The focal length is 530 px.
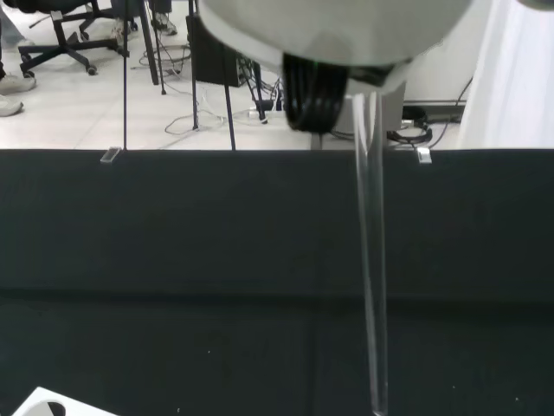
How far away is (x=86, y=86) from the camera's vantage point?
3179mm

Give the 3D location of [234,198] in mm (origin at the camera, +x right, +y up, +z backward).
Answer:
(-64, 14, -748)

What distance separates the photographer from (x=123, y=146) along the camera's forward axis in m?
2.51

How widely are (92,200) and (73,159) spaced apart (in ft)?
0.47

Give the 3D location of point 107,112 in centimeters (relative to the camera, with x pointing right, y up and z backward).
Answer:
(-92.0, 51.9, -285.3)

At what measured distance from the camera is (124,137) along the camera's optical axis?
252.7 cm

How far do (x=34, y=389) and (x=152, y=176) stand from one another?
382 millimetres

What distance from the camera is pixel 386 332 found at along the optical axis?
21.08 inches

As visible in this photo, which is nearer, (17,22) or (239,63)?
(239,63)

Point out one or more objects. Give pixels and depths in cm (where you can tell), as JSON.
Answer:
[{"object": "rod", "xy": [371, 261]}, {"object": "rack", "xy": [52, 404], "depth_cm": 38.7}]

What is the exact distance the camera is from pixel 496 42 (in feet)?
4.75

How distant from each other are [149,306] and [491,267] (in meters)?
0.39

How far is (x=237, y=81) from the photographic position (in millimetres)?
3053

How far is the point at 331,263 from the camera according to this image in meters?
0.62

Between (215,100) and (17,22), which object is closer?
(215,100)

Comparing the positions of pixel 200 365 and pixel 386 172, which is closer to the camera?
pixel 200 365

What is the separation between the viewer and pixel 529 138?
128.4 centimetres

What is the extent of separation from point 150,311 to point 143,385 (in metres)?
0.10
